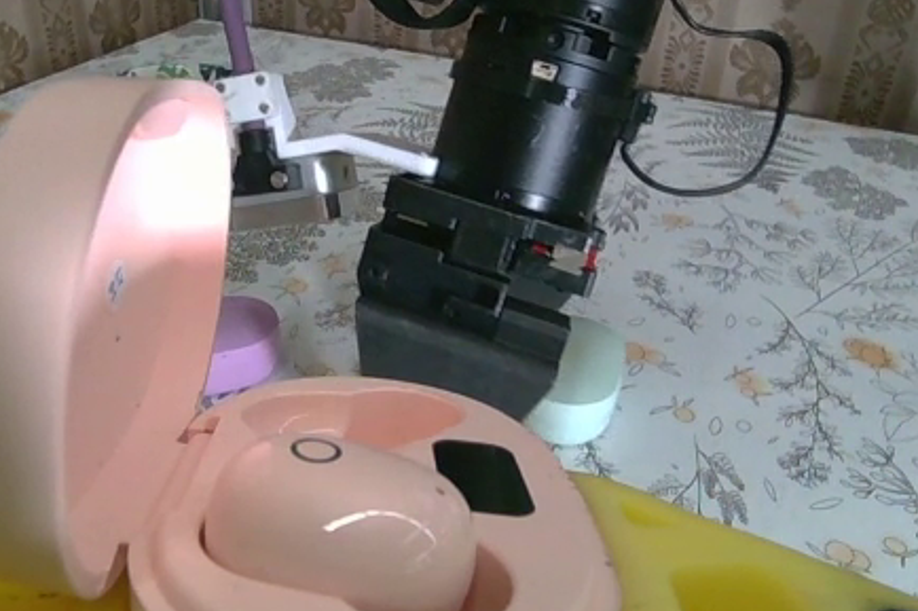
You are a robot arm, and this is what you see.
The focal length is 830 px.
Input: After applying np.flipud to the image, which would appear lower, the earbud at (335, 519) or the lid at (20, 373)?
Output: the lid
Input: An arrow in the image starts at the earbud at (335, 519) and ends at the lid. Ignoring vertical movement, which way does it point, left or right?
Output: left
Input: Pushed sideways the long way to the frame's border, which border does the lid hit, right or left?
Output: right
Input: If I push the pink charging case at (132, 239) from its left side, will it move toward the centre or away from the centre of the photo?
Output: toward the centre
